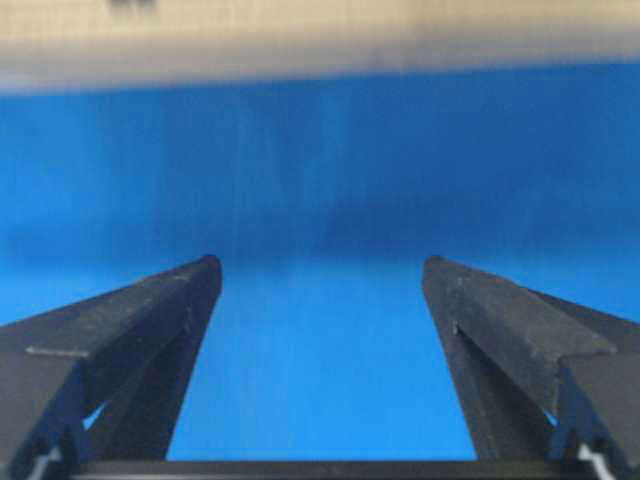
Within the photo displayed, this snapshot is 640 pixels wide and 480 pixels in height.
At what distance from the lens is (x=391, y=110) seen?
0.643 ft

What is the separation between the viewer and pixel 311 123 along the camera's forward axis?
196 mm

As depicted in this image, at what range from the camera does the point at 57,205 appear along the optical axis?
0.650 feet

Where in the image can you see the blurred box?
(321,39)

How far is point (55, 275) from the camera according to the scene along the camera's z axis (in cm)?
20.2

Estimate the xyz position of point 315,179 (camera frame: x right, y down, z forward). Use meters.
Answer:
(0.000, -0.021, 0.199)

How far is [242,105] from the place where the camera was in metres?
0.20

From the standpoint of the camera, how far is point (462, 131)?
0.20m

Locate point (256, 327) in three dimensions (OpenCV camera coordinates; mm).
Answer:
(-19, 25, 206)

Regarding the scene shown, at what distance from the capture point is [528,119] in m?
0.20

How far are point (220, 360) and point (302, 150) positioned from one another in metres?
0.07

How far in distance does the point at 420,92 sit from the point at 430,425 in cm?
10.6

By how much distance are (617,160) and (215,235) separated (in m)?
0.13

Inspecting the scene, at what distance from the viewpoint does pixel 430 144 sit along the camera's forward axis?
0.20 metres

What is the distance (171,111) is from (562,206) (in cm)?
12.3
